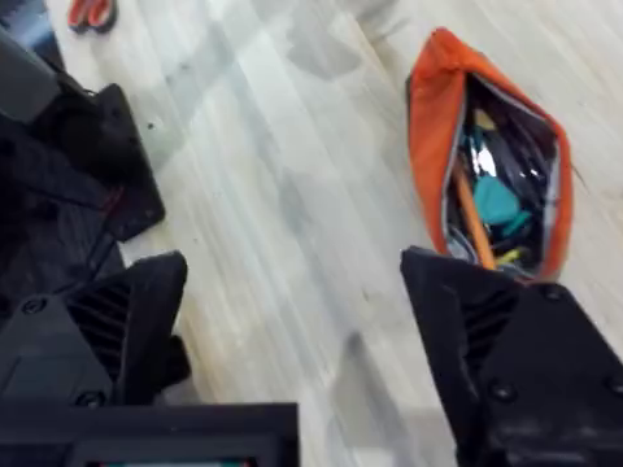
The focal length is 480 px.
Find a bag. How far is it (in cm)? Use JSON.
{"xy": [488, 143], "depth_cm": 40.7}
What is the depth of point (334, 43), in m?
0.515
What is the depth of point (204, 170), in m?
0.539
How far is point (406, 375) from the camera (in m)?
0.419
